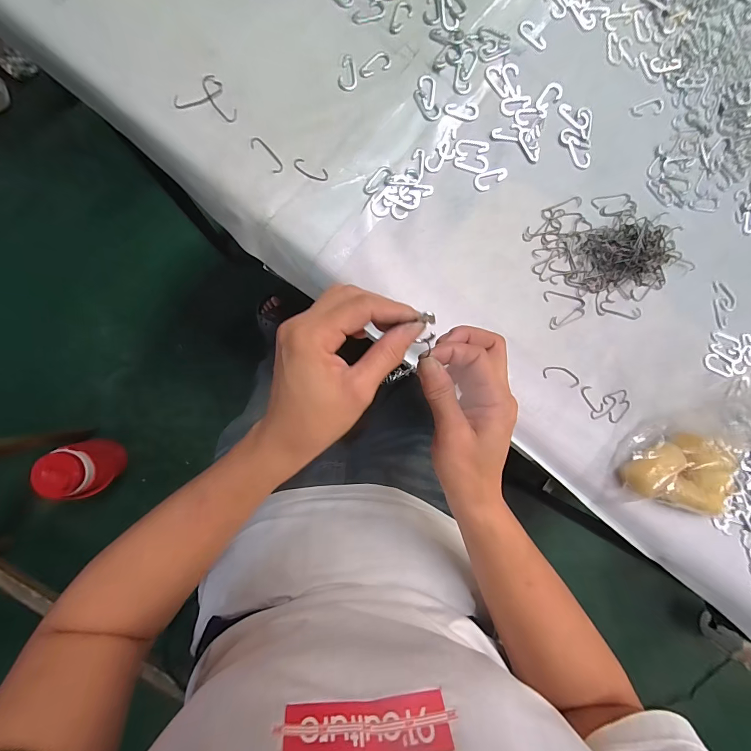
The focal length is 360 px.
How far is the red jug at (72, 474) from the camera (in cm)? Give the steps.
Edge pixels: (29, 482), (127, 460)
True size ≈ 26.1 cm
Size in pixels = sqrt((127 - 29)^2 + (482 - 460)^2) = 100 px
Distance = focal length * true size / size in pixels = 360 * 26.1 / 100 = 94.0 cm
